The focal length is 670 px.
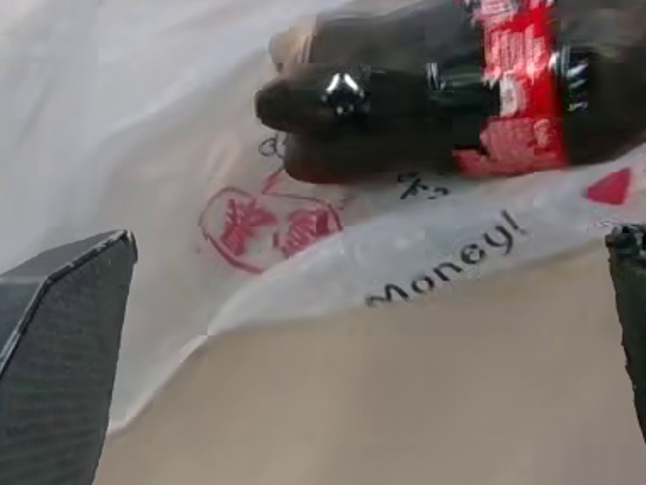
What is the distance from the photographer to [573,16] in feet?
0.56

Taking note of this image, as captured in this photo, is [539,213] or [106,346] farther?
[539,213]

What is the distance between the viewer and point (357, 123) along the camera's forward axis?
0.622 ft

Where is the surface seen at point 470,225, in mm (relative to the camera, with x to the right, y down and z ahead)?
(41, -5, 187)

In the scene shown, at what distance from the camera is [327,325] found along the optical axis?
7.49 inches

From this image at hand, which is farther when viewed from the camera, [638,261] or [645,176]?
[645,176]

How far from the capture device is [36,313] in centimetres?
7.0

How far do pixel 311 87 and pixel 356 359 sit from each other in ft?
0.26

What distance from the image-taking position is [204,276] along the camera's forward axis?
22.7 centimetres

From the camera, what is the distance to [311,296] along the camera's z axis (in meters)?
0.20

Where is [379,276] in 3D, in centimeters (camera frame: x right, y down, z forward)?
(1.6, 1.0, 19.1)

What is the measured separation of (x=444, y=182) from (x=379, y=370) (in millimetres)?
61

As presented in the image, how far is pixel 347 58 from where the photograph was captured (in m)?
0.19

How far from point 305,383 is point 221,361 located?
3.1cm

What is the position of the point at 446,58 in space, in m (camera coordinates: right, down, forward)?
(0.033, -0.049, 0.178)

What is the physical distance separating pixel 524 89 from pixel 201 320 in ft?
0.39

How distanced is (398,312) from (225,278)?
0.07 metres

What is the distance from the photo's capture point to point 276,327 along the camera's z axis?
0.20 metres

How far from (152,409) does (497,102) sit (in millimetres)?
130

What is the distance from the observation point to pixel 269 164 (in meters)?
0.25

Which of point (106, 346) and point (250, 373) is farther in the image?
point (250, 373)
